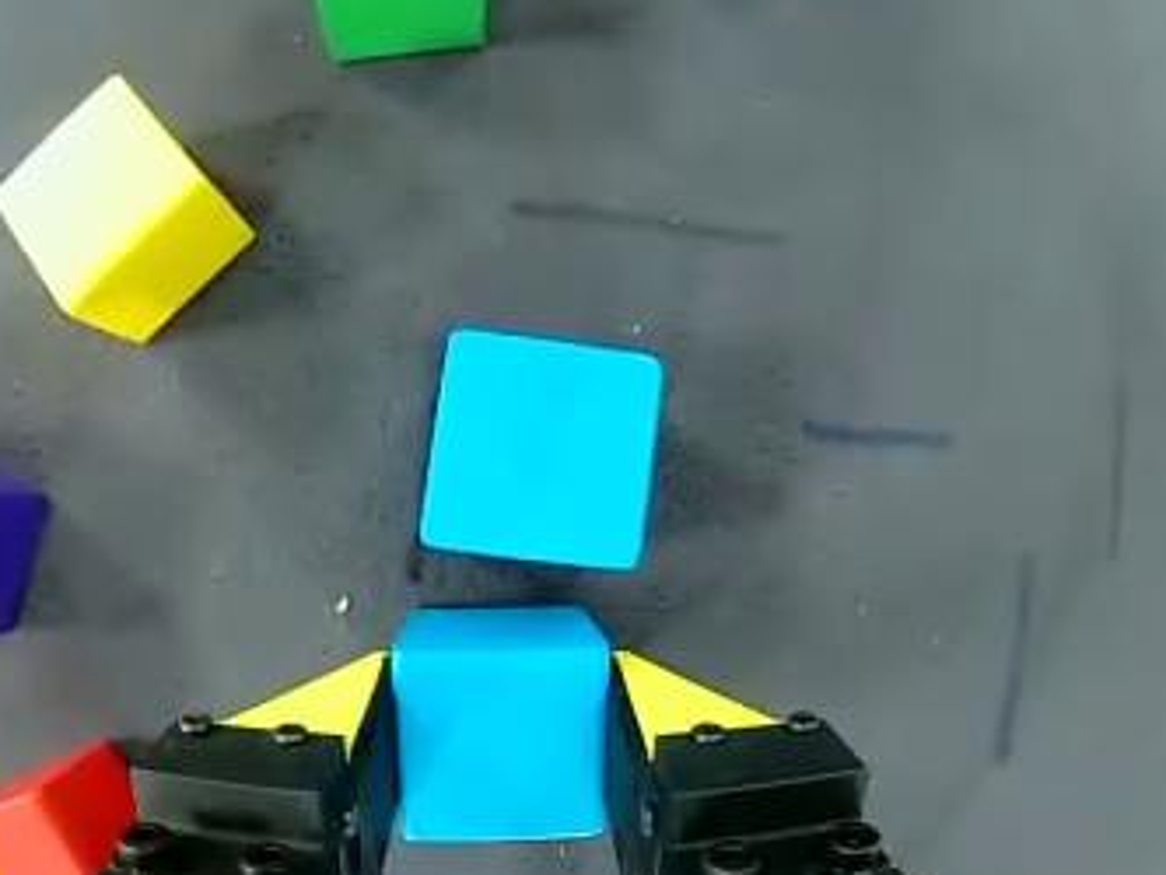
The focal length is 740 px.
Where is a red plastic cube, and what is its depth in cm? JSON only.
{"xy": [33, 841], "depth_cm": 8.5}
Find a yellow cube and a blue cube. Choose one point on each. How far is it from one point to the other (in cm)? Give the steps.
Yellow cube: at (110, 211), depth: about 9.8 cm
Blue cube: at (547, 421), depth: about 9.8 cm
Difference in the image plane: about 7.3 cm
Depth difference = 9.8 - 9.8 = 0.0 cm
Total distance = sqrt(difference in the image plane^2 + depth difference^2) = sqrt(7.3^2 + 0.0^2) = 7.3 cm
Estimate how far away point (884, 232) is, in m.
0.14
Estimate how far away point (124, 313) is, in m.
0.11
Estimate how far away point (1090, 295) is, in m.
0.14
